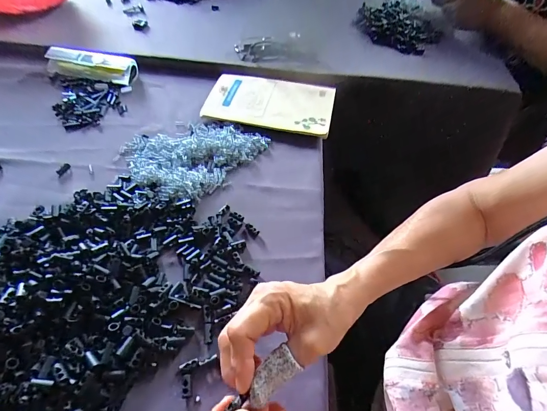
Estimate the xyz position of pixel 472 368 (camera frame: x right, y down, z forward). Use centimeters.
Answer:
(16.6, 13.6, 27.0)

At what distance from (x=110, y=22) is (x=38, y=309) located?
2.323ft

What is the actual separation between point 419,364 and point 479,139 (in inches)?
25.64

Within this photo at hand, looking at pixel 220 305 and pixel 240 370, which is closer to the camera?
pixel 240 370

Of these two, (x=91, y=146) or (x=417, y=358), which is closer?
(x=417, y=358)

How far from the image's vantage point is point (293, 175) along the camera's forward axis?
466 millimetres

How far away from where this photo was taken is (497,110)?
73.0cm

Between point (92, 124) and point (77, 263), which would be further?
point (92, 124)

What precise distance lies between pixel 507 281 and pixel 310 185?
0.25 meters

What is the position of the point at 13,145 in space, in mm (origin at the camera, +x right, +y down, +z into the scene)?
(-384, -88, 478)

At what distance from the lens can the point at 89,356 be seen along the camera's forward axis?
0.947 ft

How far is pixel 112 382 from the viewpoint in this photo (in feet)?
0.94

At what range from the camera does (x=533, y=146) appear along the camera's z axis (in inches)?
30.71

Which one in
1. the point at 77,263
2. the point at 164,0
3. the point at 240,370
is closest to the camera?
the point at 240,370

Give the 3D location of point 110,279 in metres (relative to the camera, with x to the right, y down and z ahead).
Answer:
(-0.169, 0.077, 0.336)

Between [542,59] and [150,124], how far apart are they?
31.55 inches

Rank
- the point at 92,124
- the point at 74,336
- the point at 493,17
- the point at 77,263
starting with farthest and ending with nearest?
the point at 493,17 > the point at 92,124 > the point at 77,263 > the point at 74,336

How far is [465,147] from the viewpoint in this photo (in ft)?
2.59

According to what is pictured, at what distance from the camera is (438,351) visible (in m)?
0.29

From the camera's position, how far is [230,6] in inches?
33.81

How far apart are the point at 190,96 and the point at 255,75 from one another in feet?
0.45

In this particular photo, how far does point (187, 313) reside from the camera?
1.092 feet

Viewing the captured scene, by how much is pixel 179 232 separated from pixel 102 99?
0.32 meters
